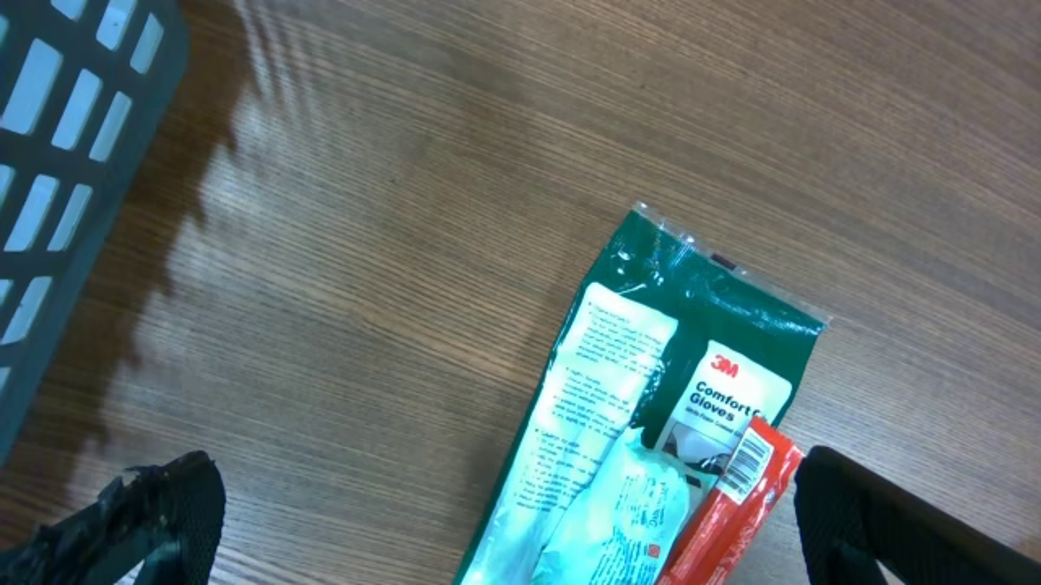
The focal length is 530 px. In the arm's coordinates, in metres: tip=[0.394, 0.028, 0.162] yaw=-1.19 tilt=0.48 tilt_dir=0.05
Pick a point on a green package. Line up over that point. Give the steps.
Green package: pixel (680, 351)
Spot straight below the gripper: (463, 359)
Error right in the picture ≈ 0.110 m
Error up in the picture ≈ 0.004 m
Picture right, in the arm's axes = (cos(yaw), sin(yaw)) = (cos(-1.19), sin(-1.19)) = (0.372, -0.928)
Picture up, in the arm's axes = (-sin(yaw), cos(yaw)) = (0.928, 0.372)
Move = error right × picture right + error up × picture up = 0.110 × (0.372, -0.928) + 0.004 × (0.928, 0.372) = (0.045, -0.101) m
Target = tip + move = (0.394, 0.028) + (0.045, -0.101) = (0.439, -0.073) m
Length of the move = √(0.045² + (-0.101)²) = 0.111 m
Lined up to begin with (within 0.02 m)? 0.111 ≥ 0.02, so no
